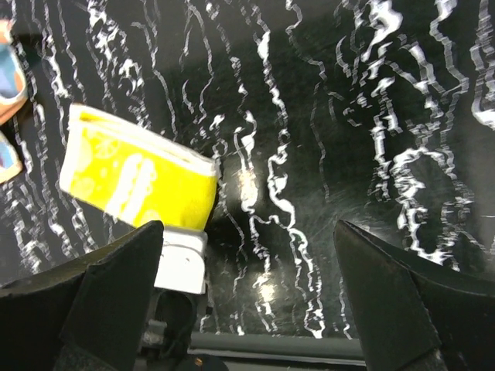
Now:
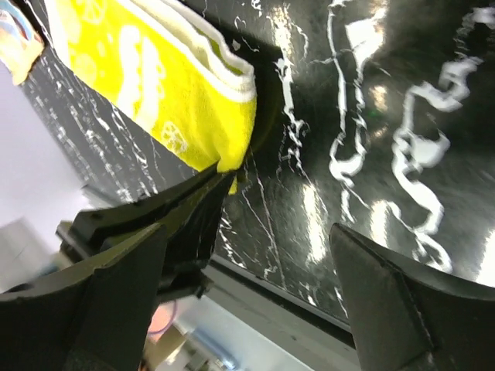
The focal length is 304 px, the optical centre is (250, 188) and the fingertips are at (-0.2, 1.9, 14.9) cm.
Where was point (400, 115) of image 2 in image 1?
[267, 170]
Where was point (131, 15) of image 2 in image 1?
[138, 148]
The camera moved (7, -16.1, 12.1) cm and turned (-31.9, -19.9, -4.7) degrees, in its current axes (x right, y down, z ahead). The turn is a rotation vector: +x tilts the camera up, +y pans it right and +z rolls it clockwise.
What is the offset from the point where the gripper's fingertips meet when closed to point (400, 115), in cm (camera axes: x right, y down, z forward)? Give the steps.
Match in image 1: (267, 170)
Lens distortion: small
Without the rotation = (267, 170) rotated by (31.9, 19.9, 4.7) degrees = (412, -34)
Disparity in y = -34 - 115 = -149 px
Pixels from centre = -34 - 188 = -222 px
Depth = (focal length * move down - pixels from centre * move ahead) / disparity = (304 * (-16.1) - (-222) * 12.1) / (-149) = (-4894.4 - (-2686.2)) / (-149) = -2208.2 / (-149) = 14.8 cm
Right of the camera = (x - centre x) * depth / focal length = (400 - 250) * 14.8 / 304 = 7.3 cm
Down from the camera = (y - centre y) * depth / focal length = (115 - 188) * 14.8 / 304 = -3.6 cm
From the fingertips = (right, down, depth) - fingertips = (7.3, -3.6, 14.8) - (-0.2, 1.9, 14.9) = (7.5, -5.5, -0.1) cm
Would the fingertips close on that exact spot? no
